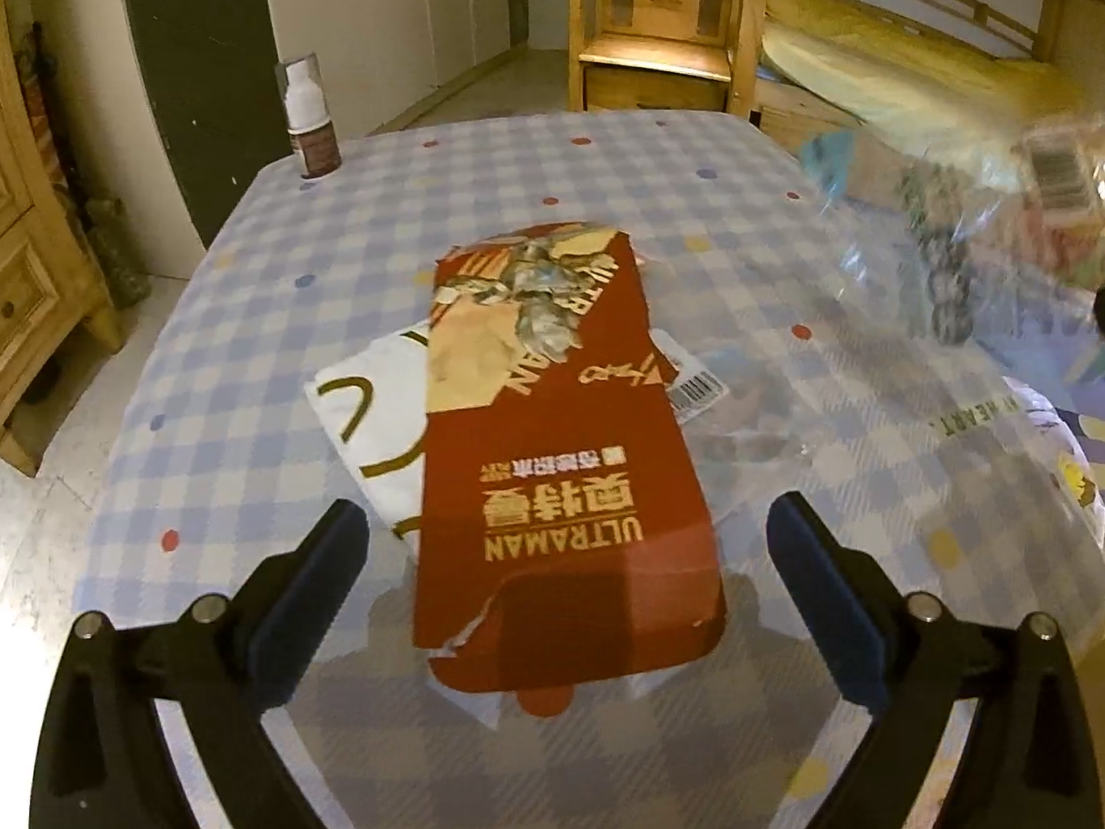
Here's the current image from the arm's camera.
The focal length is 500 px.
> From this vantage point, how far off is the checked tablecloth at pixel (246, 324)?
~0.208 m.
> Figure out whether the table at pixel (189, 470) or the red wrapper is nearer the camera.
The red wrapper.
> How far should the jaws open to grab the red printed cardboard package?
~0.080 m.
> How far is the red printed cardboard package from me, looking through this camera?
~0.149 m.
